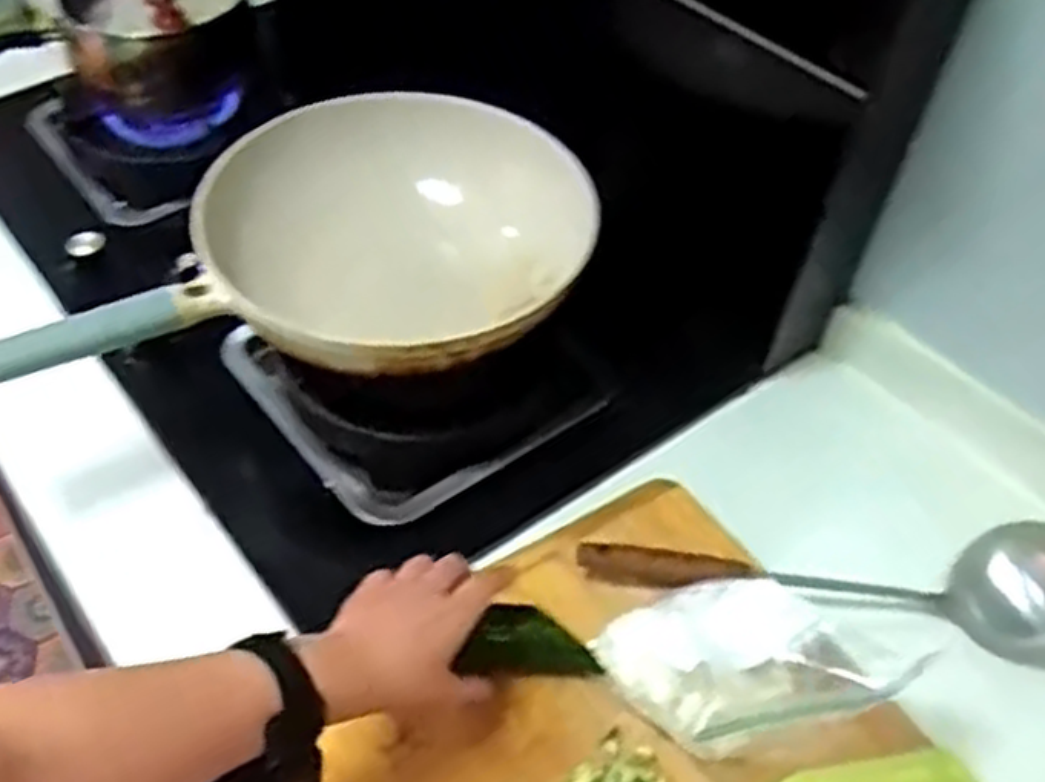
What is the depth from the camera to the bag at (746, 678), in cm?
64.7
